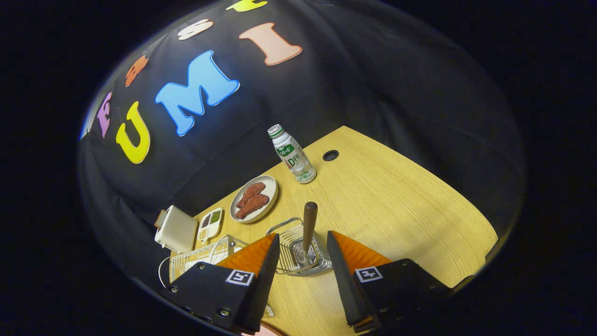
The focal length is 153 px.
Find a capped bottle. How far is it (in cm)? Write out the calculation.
Location: (294, 155)
Opposite edges: (282, 160), (301, 147)
Apparent span = √((301 − 282)² + (160 − 147)²) = 23 px
True span ≈ 5.8 cm
Depth = focal length × true span ÷ apparent span = 153 × 5.8 ÷ 23 = 38.6 cm
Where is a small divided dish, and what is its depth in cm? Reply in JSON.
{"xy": [210, 224], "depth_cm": 50.0}
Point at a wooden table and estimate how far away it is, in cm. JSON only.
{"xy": [396, 210], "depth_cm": 24.5}
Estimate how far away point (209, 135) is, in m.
0.51
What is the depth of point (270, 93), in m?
0.49
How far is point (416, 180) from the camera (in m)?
0.26
